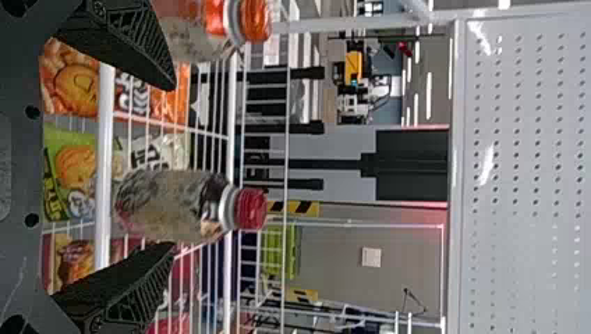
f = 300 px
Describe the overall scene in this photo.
The view is turned sideways and shows bottles and colourful snack-like packages on a white wire rack, with black ridged gripper fingers at the left edge. Behind the rack is an indoor room with assorted equipment and a dark screen-like panel.
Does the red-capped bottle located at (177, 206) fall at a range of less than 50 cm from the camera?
Yes
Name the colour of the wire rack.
White.
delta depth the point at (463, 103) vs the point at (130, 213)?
Compared with the point at (130, 213), the point at (463, 103) is farther from the lens by 16.4 cm.
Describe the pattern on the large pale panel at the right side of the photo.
It is covered with regular rows of small holes.
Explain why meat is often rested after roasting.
Resting lets the juices settle back into the meat, so less runs out when it is sliced.
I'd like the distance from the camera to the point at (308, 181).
Seen from the camera, the point at (308, 181) lies at a depth of 163.9 cm.
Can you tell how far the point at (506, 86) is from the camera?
The distance from the camera to the point at (506, 86) is 41.0 cm.
